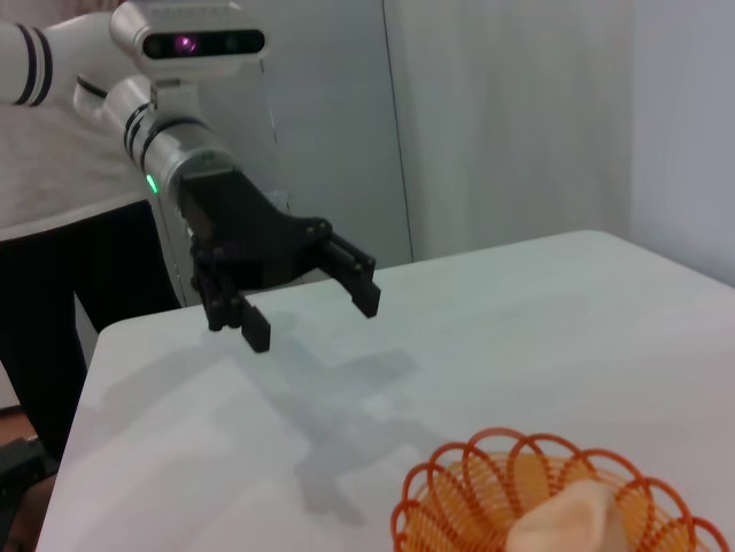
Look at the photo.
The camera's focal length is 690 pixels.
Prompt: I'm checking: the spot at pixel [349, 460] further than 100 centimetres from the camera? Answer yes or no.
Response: no

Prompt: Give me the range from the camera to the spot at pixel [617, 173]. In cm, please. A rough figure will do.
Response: 90 centimetres

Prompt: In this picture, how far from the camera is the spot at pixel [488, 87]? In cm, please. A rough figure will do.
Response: 115 centimetres

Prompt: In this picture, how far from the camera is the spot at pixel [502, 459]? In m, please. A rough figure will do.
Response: 0.39 metres

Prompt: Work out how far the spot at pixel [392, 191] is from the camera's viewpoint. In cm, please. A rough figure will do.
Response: 174 centimetres

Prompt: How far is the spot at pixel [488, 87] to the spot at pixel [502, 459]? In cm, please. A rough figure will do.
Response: 88 centimetres

